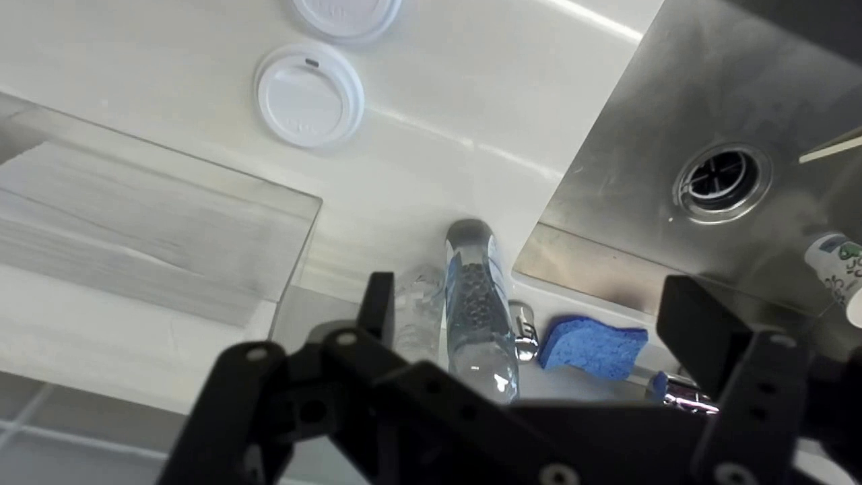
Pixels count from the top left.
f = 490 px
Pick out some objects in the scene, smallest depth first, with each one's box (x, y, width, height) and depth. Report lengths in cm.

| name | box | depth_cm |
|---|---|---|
| clear acrylic box | [0, 94, 321, 317] | 33.7 |
| clear plastic bottle | [445, 220, 74, 183] | 35.7 |
| white paper towel stack | [0, 142, 308, 185] | 36.5 |
| white plastic cup lid | [256, 44, 108, 104] | 41.0 |
| clear plastic bottle | [393, 265, 51, 98] | 48.2 |
| blue sponge | [539, 317, 109, 63] | 55.9 |
| stainless steel sink | [516, 0, 346, 316] | 65.7 |
| metal sink drain | [673, 145, 99, 79] | 69.0 |

